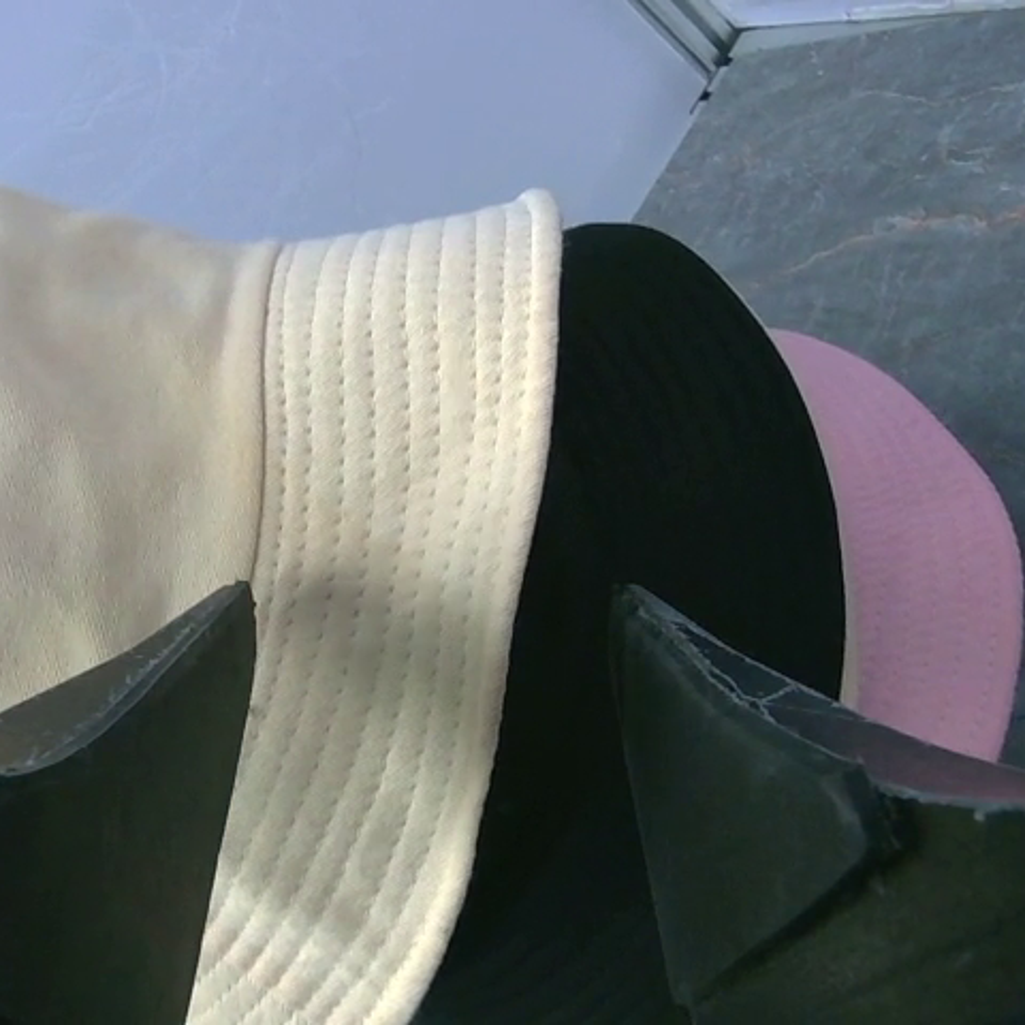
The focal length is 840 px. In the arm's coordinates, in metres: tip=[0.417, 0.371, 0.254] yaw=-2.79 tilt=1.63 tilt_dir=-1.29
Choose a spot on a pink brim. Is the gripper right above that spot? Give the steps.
Pink brim: at (925, 532)
Spot straight below the gripper: (429, 609)
Error right in the picture: about 0.055 m
Error up in the picture: about 0.049 m
Picture right, in the arm's axes = (cos(yaw), sin(yaw)) = (cos(-2.79), sin(-2.79)) = (-0.939, -0.344)
Picture up, in the arm's axes = (-sin(yaw), cos(yaw)) = (0.344, -0.939)
Move = error right * picture right + error up * picture up = 0.055 * (-0.939, -0.344) + 0.049 * (0.344, -0.939) = (-0.035, -0.065) m
Goal = tip + move = (0.417, 0.371) + (-0.035, -0.065) = (0.382, 0.306) m
Distance to move = sqrt((-0.035)^2 + (-0.065)^2) = 0.074 m
Lined up (within 0.02 m)? 0.074 >= 0.02, so no
